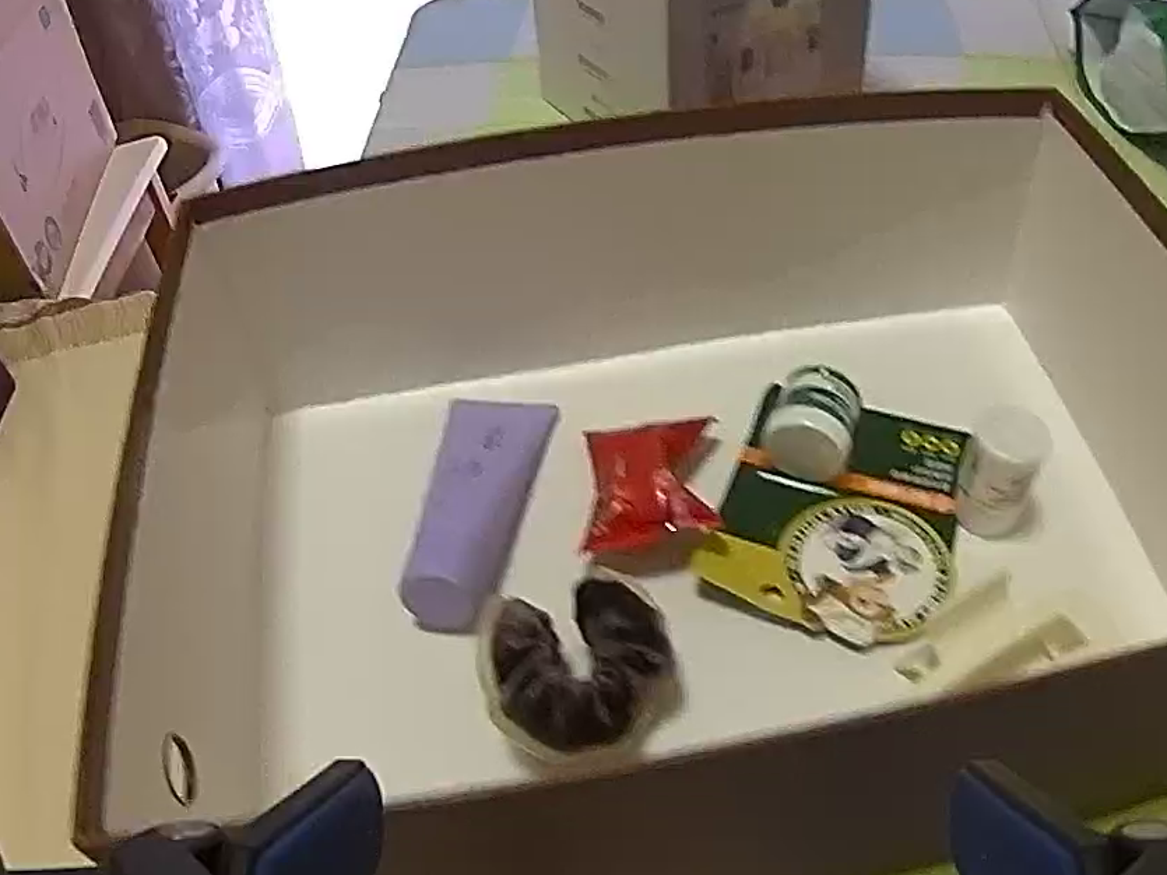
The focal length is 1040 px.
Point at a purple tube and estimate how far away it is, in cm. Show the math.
Position in the image: (492, 443)
Opposite edges: (425, 495), (518, 526)
Apparent span = sqrt((518 - 425)**2 + (526 - 495)**2) = 98 px
Real span ~ 3.6 cm
Distance = focal length * real span / apparent span = 1040 * 3.6 / 98 = 38.2 cm
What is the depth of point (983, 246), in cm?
42.9
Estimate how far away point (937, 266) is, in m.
0.434
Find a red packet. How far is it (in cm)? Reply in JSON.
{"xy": [639, 506], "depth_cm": 36.3}
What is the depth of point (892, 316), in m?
0.452
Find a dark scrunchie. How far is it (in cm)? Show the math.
Position in the image: (562, 707)
Opposite edges: (491, 691), (668, 640)
Apparent span = sqrt((668 - 491)**2 + (691 - 640)**2) = 184 px
Real span ~ 5.7 cm
Distance = focal length * real span / apparent span = 1040 * 5.7 / 184 = 32.2 cm
